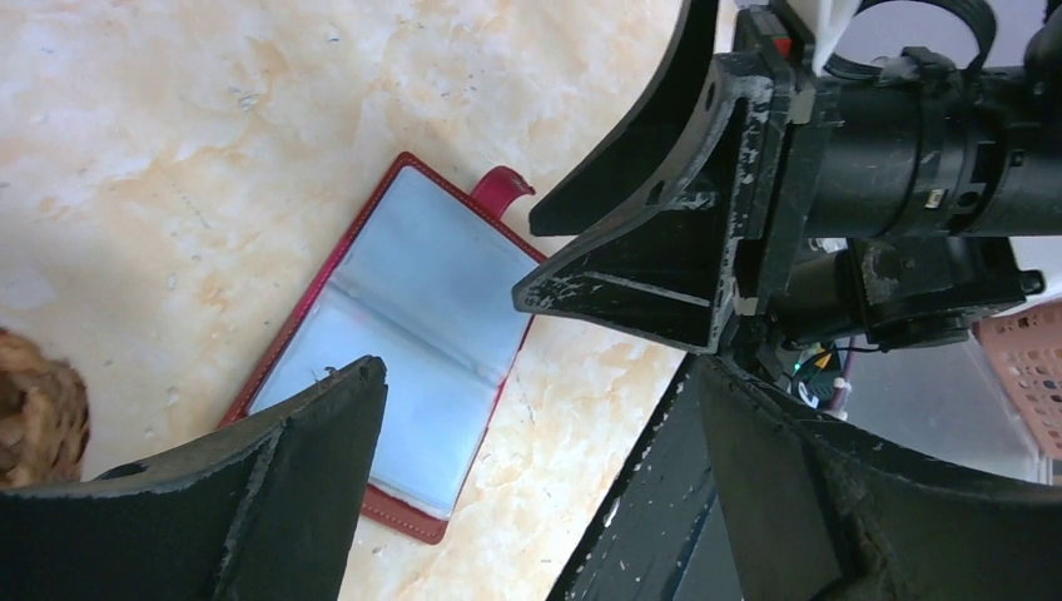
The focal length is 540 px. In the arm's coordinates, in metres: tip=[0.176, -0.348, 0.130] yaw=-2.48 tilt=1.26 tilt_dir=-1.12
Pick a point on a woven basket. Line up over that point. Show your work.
Woven basket: at (41, 387)
Where the gripper would land: (407, 412)
Gap right in the image: about -0.111 m
Gap up in the image: about -0.009 m, after correcting for the viewing angle (in raw pixels, the point is above the landing spot)
Image right, in the arm's axes = (cos(yaw), sin(yaw)) = (cos(-2.48), sin(-2.48)) = (-0.789, -0.614)
Image up, in the arm's axes = (-sin(yaw), cos(yaw)) = (0.614, -0.789)
Move = gap right * image right + gap up * image up = -0.111 * (-0.789, -0.614) + (-0.009) * (0.614, -0.789) = (0.082, 0.075) m
Target = tip + move = (0.176, -0.348) + (0.082, 0.075) = (0.258, -0.273) m
Length of the move = sqrt(0.082^2 + 0.075^2) = 0.111 m
Already lined up (within 0.02 m)? 0.111 >= 0.02, so no
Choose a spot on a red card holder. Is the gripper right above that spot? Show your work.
Red card holder: at (403, 299)
Where the gripper would land: (407, 412)
Gap right in the image: about -0.007 m
Gap up in the image: about 0.050 m
Image right, in the arm's axes = (cos(yaw), sin(yaw)) = (cos(-2.48), sin(-2.48)) = (-0.789, -0.614)
Image up, in the arm's axes = (-sin(yaw), cos(yaw)) = (0.614, -0.789)
Move = gap right * image right + gap up * image up = -0.007 * (-0.789, -0.614) + 0.050 * (0.614, -0.789) = (0.036, -0.035) m
Target = tip + move = (0.176, -0.348) + (0.036, -0.035) = (0.212, -0.383) m
Length of the move = sqrt(0.036^2 + (-0.035)^2) = 0.050 m
Lined up (within 0.02 m)? 0.050 >= 0.02, so no
